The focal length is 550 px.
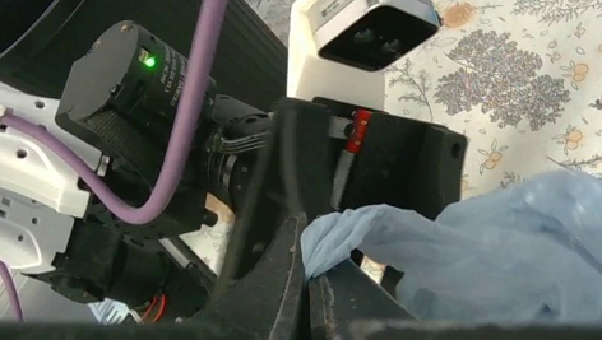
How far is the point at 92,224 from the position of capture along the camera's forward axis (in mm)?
522

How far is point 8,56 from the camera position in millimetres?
422

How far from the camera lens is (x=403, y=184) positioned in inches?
10.59

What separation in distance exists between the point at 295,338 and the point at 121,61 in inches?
8.11

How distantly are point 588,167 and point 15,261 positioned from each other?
1.534 ft

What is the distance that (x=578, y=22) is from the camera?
0.45 m

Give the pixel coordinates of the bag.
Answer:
(582, 257)

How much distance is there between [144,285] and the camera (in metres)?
0.58

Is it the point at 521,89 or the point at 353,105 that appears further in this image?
the point at 521,89

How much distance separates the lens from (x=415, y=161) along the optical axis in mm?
269

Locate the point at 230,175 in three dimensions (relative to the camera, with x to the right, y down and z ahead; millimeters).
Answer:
(-35, 2, 277)

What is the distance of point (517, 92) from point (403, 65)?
125mm

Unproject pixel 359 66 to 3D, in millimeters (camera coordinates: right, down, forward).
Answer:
(27, -48, 256)

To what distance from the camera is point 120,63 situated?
24.8cm

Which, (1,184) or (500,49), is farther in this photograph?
(500,49)

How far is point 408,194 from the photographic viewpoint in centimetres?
27.0

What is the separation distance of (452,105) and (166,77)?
0.997 feet

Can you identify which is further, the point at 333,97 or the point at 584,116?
the point at 584,116
